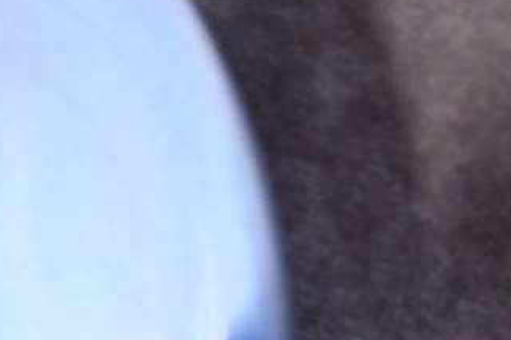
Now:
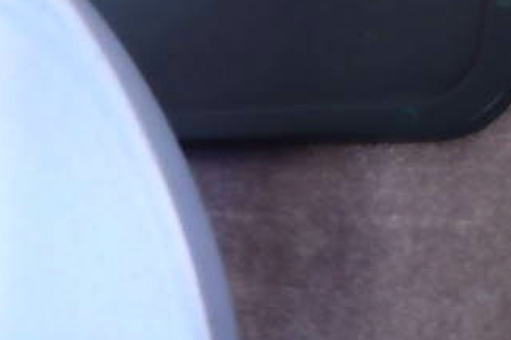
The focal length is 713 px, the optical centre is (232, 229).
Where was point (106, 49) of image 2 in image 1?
moved
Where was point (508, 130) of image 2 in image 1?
out of view
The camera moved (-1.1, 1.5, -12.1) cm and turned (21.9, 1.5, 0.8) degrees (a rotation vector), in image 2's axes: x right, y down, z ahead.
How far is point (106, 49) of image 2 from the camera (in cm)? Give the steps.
Match in image 1: it moved, so can't triangulate
Estimated depth ≈ 9.5 cm
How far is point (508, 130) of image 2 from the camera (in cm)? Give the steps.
Match in image 1: out of view, so can't triangulate
Estimated depth ≈ 20.8 cm
